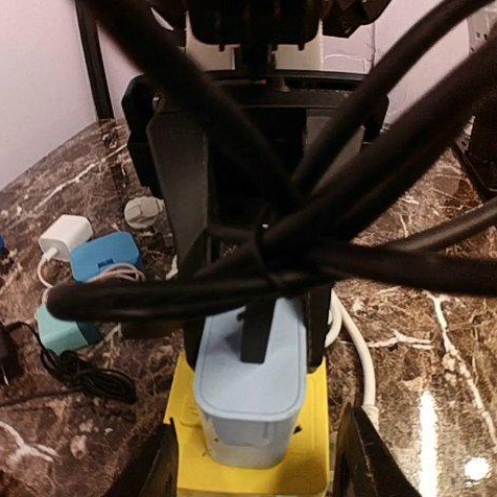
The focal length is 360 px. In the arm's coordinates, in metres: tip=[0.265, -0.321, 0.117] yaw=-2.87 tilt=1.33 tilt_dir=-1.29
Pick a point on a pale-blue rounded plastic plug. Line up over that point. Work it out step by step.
Pale-blue rounded plastic plug: pixel (247, 397)
Spot straight below the gripper: (237, 438)
Error right in the picture ≈ 0.004 m
Error up in the picture ≈ 0.001 m
Picture right, in the arm's axes = (cos(yaw), sin(yaw)) = (cos(-2.87), sin(-2.87)) = (-0.963, -0.268)
Picture up, in the arm's axes = (-sin(yaw), cos(yaw)) = (0.268, -0.963)
Move = error right * picture right + error up * picture up = 0.004 * (-0.963, -0.268) + 0.001 * (0.268, -0.963) = (-0.004, -0.002) m
New position = tip + move = (0.265, -0.321) + (-0.004, -0.002) = (0.261, -0.323) m
Length of the move = sqrt((-0.004)^2 + (-0.002)^2) = 0.004 m
Already lined up (within 0.02 m)? 0.004 < 0.02, so yes
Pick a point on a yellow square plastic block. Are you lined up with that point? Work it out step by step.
Yellow square plastic block: pixel (315, 435)
Spot straight below the gripper: (237, 438)
Error right in the picture ≈ 0.025 m
Error up in the picture ≈ 0.005 m
Picture right, in the arm's axes = (cos(yaw), sin(yaw)) = (cos(-2.87), sin(-2.87)) = (-0.963, -0.268)
Picture up, in the arm's axes = (-sin(yaw), cos(yaw)) = (0.268, -0.963)
Move = error right * picture right + error up * picture up = 0.025 * (-0.963, -0.268) + 0.005 * (0.268, -0.963) = (-0.023, -0.012) m
New position = tip + move = (0.265, -0.321) + (-0.023, -0.012) = (0.242, -0.333) m
Length of the move = sqrt((-0.023)^2 + (-0.012)^2) = 0.026 m
Lined up (within 0.02 m)? 0.026 >= 0.02, so no
